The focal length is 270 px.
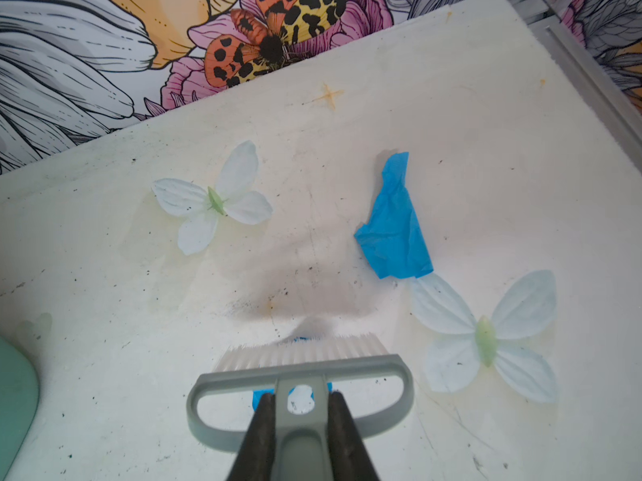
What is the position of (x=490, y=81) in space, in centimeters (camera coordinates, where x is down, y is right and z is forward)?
(-13.7, 15.4, 26.9)

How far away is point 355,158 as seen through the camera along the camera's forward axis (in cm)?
25.0

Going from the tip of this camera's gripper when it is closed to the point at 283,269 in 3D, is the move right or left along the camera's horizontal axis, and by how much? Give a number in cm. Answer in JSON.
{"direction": "left", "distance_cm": 2.4}

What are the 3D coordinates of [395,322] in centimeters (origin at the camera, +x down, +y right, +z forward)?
(5.9, 5.5, 20.5)

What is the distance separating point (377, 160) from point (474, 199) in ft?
0.278

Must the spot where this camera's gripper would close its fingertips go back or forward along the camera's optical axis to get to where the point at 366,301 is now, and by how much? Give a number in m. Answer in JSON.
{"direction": "forward", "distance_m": 0.120}

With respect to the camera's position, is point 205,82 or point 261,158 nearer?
point 261,158

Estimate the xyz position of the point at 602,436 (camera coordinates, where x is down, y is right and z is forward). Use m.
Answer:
(0.117, 0.179, 0.180)

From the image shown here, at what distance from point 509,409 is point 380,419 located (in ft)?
0.458

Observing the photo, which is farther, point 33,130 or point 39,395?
point 33,130

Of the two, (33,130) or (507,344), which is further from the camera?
(33,130)

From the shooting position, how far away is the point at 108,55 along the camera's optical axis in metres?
0.234

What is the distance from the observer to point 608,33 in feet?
1.032

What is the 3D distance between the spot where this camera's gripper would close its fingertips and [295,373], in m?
0.011

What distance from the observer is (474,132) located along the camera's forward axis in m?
0.253

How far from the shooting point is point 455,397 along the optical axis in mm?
189

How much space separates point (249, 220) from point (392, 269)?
126mm

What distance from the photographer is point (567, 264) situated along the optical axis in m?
0.214

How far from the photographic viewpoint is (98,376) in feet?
0.653

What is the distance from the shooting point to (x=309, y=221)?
0.764ft

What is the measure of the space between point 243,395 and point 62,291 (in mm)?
187

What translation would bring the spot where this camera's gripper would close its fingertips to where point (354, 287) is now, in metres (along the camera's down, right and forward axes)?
(-0.019, 0.033, 0.123)

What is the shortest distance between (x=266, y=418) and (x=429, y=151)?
239mm

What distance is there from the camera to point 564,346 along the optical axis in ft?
0.646

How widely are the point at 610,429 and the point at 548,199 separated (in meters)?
0.152
